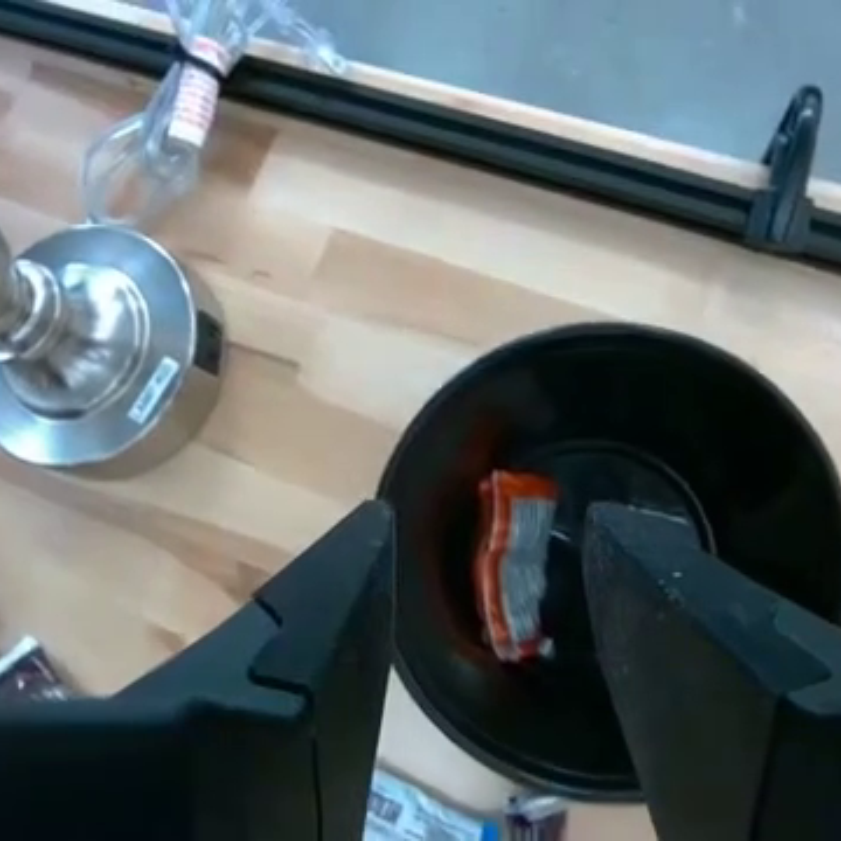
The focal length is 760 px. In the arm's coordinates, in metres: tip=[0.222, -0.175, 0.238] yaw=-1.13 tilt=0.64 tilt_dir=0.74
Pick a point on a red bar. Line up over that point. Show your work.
Red bar: at (512, 573)
Spot straight below the gripper: (578, 588)
Offset right in the picture ≈ -0.027 m
Offset up in the picture ≈ 0.005 m
Picture right, in the arm's axes = (cos(yaw), sin(yaw)) = (cos(-1.13), sin(-1.13)) = (0.427, -0.904)
Picture up, in the arm's axes = (-sin(yaw), cos(yaw)) = (0.904, 0.427)
Move = offset right × picture right + offset up × picture up = -0.027 × (0.427, -0.904) + 0.005 × (0.904, 0.427) = (-0.007, 0.027) m
Goal = tip + move = (0.222, -0.175) + (-0.007, 0.027) = (0.215, -0.148) m
Distance to move = √((-0.007)² + 0.027²) = 0.028 m
Already lined up (within 0.02 m)? 0.028 ≥ 0.02, so no
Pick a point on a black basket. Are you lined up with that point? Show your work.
Black basket: at (723, 445)
Spot straight below the gripper: (578, 588)
Offset right in the picture ≈ 0.060 m
Offset up in the picture ≈ 0.052 m
Picture right, in the arm's axes = (cos(yaw), sin(yaw)) = (cos(-1.13), sin(-1.13)) = (0.427, -0.904)
Picture up, in the arm's axes = (-sin(yaw), cos(yaw)) = (0.904, 0.427)
Move = offset right × picture right + offset up × picture up = 0.060 × (0.427, -0.904) + 0.052 × (0.904, 0.427) = (0.073, -0.032) m
Goal = tip + move = (0.222, -0.175) + (0.073, -0.032) = (0.295, -0.207) m
Distance to move = √(0.073² + (-0.032)²) = 0.080 m
Lined up (within 0.02 m)? 0.080 ≥ 0.02, so no
